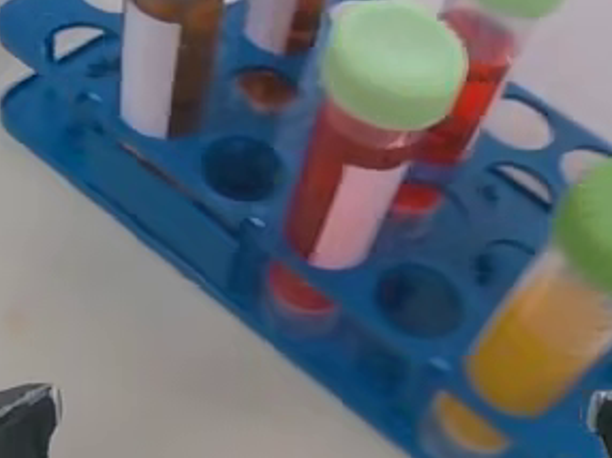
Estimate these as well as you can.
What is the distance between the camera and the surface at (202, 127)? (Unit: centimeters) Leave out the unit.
27.8

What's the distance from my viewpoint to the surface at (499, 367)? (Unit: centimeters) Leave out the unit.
23.2

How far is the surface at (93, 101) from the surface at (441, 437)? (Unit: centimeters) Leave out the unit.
15.6

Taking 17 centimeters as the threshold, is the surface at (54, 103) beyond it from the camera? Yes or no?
yes

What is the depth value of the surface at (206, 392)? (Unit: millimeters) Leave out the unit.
271

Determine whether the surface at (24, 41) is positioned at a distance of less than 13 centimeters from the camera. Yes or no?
no

